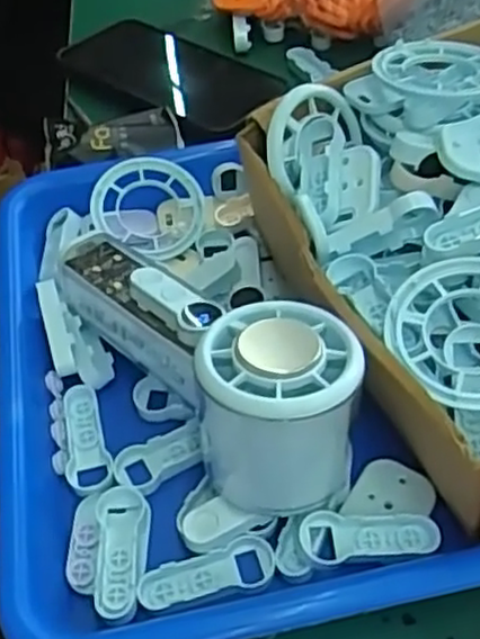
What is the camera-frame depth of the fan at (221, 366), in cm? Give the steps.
Edges: (103, 235), (321, 508)
Physical size parallel to the image plane ≈ 13.9 cm
Size in pixels = √((321 - 103)² + (508 - 235)²) = 349 px
Focal length ≈ 780 px
Distance = focal length × physical size / size in pixels = 780 × 13.9 / 349 = 31.1 cm
